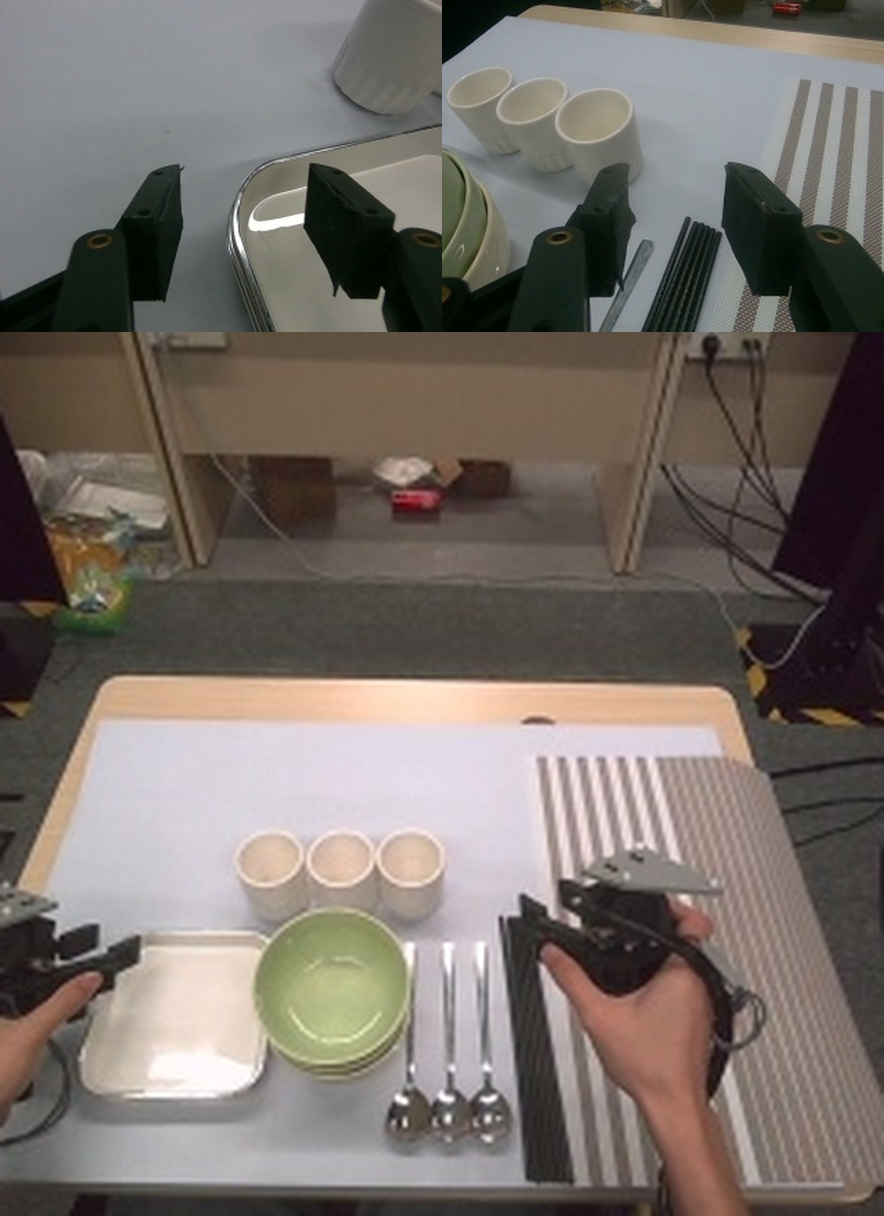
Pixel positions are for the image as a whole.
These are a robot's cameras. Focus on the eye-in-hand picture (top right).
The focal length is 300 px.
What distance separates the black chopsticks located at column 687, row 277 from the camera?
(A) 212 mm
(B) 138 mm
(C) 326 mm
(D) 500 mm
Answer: A
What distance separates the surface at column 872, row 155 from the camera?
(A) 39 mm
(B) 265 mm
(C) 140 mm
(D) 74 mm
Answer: B
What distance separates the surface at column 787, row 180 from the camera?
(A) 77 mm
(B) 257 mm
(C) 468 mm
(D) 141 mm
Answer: B
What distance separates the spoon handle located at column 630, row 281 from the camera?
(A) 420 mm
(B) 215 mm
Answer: B
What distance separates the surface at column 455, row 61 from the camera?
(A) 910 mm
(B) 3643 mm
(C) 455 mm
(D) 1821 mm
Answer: C
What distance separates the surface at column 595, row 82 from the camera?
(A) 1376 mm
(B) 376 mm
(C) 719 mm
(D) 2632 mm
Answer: B
